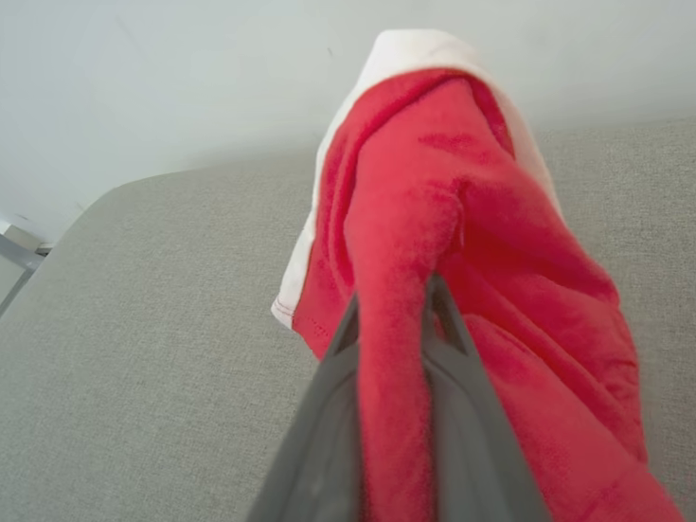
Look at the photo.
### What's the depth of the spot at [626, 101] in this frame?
about 38.2 centimetres

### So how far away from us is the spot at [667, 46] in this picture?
about 33.6 centimetres

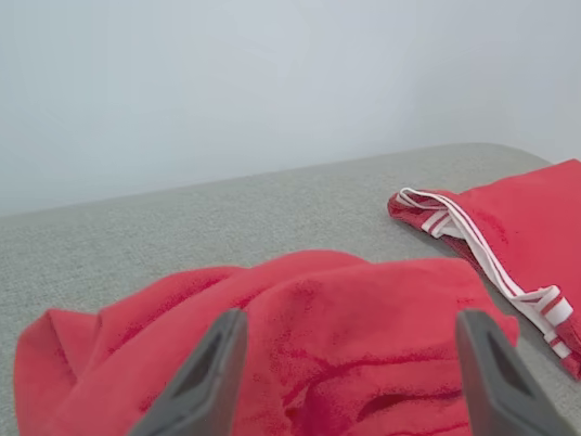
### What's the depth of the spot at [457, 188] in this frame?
about 43.4 centimetres

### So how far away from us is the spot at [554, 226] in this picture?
about 34.5 centimetres

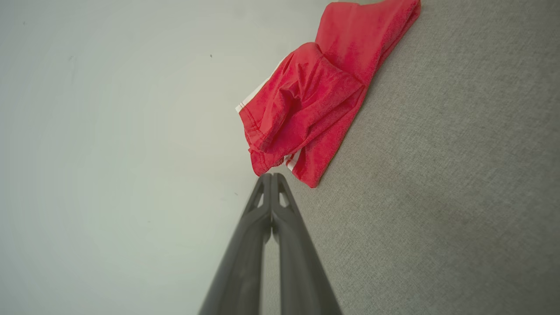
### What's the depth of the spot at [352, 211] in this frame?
about 22.6 centimetres

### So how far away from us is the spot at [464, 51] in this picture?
about 15.4 centimetres

